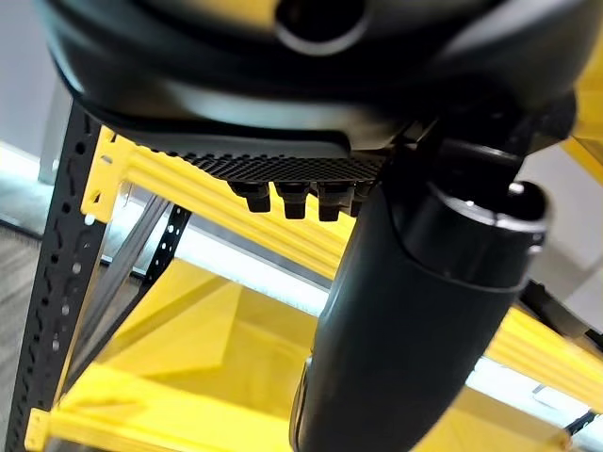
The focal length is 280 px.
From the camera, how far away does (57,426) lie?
1.312 feet

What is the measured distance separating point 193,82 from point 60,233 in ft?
1.118

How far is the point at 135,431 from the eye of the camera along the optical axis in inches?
15.54

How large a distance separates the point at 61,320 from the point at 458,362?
0.419 m

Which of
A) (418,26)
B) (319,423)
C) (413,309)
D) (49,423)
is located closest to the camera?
(418,26)

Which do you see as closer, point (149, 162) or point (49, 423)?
point (149, 162)

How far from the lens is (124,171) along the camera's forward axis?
0.881 feet

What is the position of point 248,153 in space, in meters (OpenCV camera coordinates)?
(-0.015, -0.019, 0.065)

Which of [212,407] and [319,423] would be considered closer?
[319,423]

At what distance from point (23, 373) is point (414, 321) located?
20.43 inches

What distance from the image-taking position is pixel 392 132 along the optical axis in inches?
2.26

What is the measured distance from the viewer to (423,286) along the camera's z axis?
60 mm

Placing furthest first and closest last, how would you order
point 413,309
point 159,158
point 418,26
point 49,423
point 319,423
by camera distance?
point 49,423
point 159,158
point 319,423
point 413,309
point 418,26

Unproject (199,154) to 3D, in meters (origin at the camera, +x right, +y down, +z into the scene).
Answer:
(-0.027, -0.020, 0.067)

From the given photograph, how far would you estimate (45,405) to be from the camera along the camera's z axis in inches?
14.57

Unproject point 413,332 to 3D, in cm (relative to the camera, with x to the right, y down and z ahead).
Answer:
(2.2, 2.1, 6.5)

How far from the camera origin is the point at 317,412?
88mm

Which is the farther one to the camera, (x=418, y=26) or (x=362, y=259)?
(x=362, y=259)

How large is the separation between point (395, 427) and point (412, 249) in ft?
0.169

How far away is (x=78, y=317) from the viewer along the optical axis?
32.8 centimetres

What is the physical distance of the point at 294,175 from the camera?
9.0 cm

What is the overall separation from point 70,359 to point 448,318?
0.475 metres

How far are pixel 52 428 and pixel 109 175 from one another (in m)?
0.397
